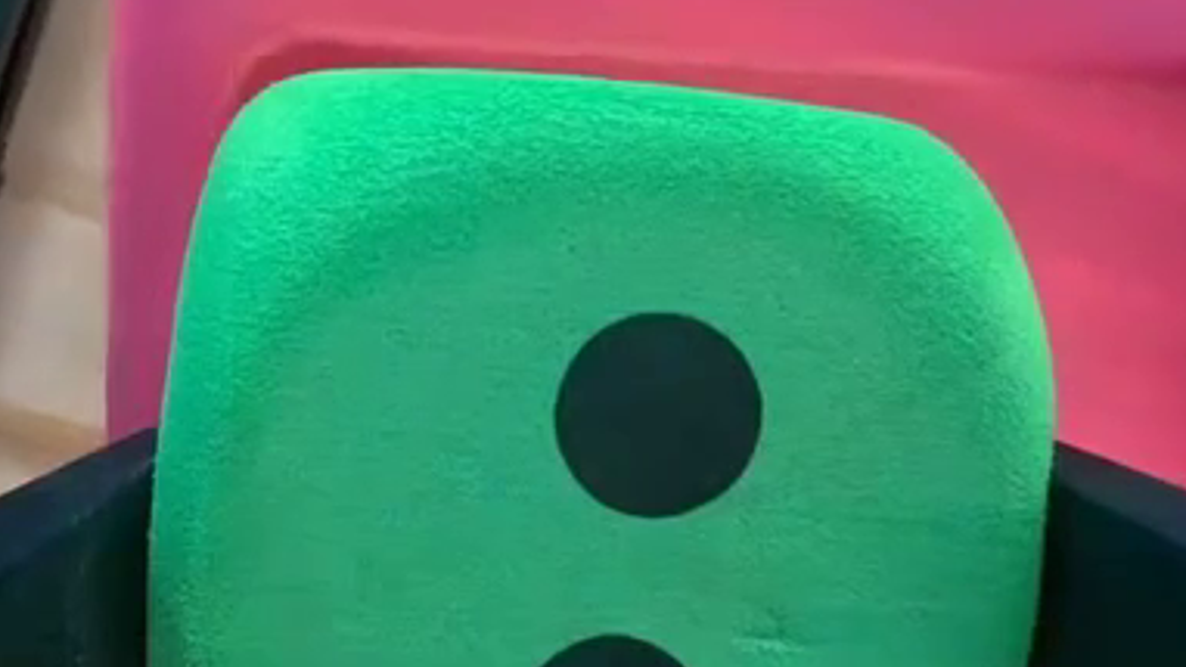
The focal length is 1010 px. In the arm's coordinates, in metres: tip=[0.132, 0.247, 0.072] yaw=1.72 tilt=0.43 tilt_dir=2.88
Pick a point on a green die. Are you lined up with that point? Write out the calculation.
Green die: pixel (600, 463)
Going straight down, the gripper lands at: (582, 451)
Gap right in the image ≈ -0.007 m
Gap up in the image ≈ 0.003 m
Image right, in the arm's axes = (cos(yaw), sin(yaw)) = (cos(1.72), sin(1.72)) = (-0.149, 0.989)
Image up, in the arm's axes = (-sin(yaw), cos(yaw)) = (-0.989, -0.149)
Move = gap right × image right + gap up × image up = -0.007 × (-0.149, 0.989) + 0.003 × (-0.989, -0.149) = (-0.002, -0.007) m
Goal = tip + move = (0.132, 0.247) + (-0.002, -0.007) = (0.130, 0.240) m
Distance to move = √((-0.002)² + (-0.007)²) = 0.007 m
Lined up (within 0.02 m)? 0.007 < 0.02, so yes
